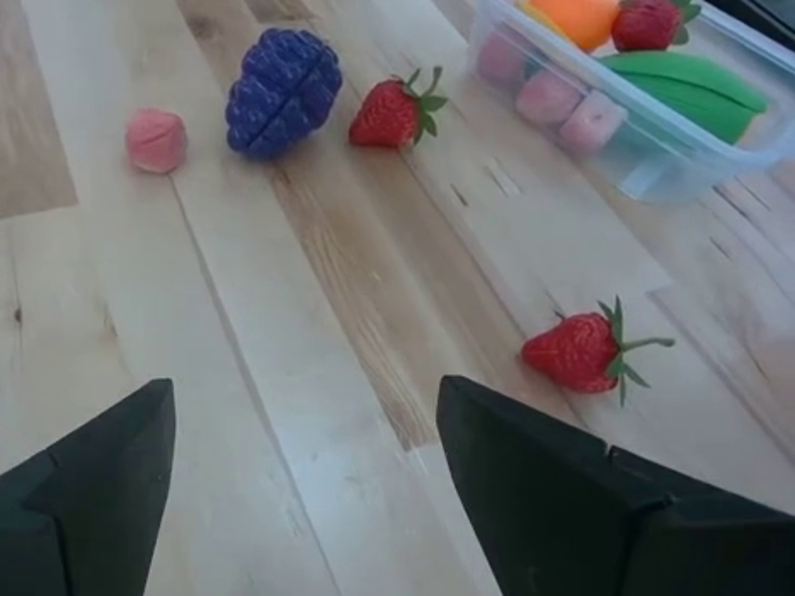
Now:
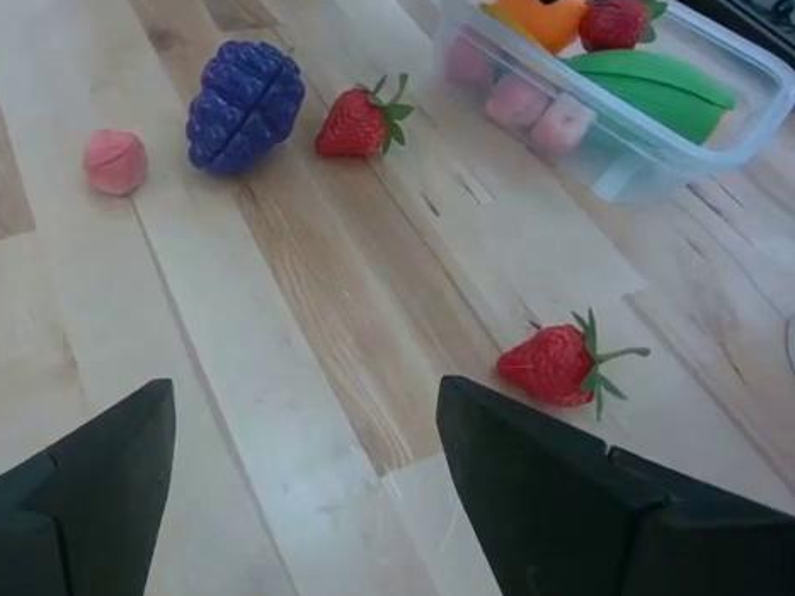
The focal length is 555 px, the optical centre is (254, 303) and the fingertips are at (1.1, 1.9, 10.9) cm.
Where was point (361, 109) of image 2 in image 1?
[396, 100]
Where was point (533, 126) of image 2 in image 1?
[563, 123]
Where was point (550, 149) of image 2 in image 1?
[579, 146]
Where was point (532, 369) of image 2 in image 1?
[557, 355]
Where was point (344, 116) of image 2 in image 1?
[379, 106]
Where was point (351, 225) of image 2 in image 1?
[382, 211]
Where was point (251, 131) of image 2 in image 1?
[289, 117]
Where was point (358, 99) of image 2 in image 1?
[393, 90]
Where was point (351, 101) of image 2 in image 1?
[386, 91]
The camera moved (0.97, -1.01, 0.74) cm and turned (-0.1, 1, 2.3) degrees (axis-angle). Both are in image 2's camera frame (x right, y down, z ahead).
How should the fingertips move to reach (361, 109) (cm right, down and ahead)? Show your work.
Match in image 1: (396, 100)
Lens distortion: small
With the camera's turn undone = (396, 100) rotated by (0.1, -1, -2.3) degrees = (378, 94)
Disparity in x = 378 - 361 = 17 px
Pixels from centre = 378 - 254 = 124 px
Depth = (focal length * move right - pixels from centre * move ahead) / disparity = (555 * 0.97 - 124 * 0.74) / 17 = (538.35 - 91.76) / 17 = 446.59 / 17 = 26.3 cm
Right of the camera = (x - centre x) * depth / focal length = (361 - 254) * 26.3 / 555 = 5.1 cm
Down from the camera = (y - centre y) * depth / focal length = (109 - 303) * 26.3 / 555 = -9.2 cm
From the fingertips = (right, down, depth) - fingertips = (5.1, -9.2, 26.3) - (1.1, 1.9, 10.9) = (4.0, -11.1, 15.4) cm
Between the fingers? no
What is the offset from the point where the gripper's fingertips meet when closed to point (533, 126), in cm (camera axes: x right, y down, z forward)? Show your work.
Match in image 1: (563, 123)
Lens distortion: small
With the camera's turn undone = (563, 123) rotated by (0.1, -1, -2.3) degrees = (543, 112)
Disparity in y = 112 - 126 = -14 px
Pixels from centre = 112 - 303 = -191 px
Depth = (focal length * move down - pixels from centre * move ahead) / disparity = (555 * (-1.01) - (-191) * 0.74) / (-14) = (-560.55 - (-141.34)) / (-14) = -419.21 / (-14) = 29.9 cm
Right of the camera ≈ 15.2 cm
Down from the camera ≈ -9.7 cm
From the fingertips = (right, down, depth) - fingertips = (15.2, -9.7, 29.9) - (1.1, 1.9, 10.9) = (14.1, -11.6, 19.0) cm
Between the fingers? no
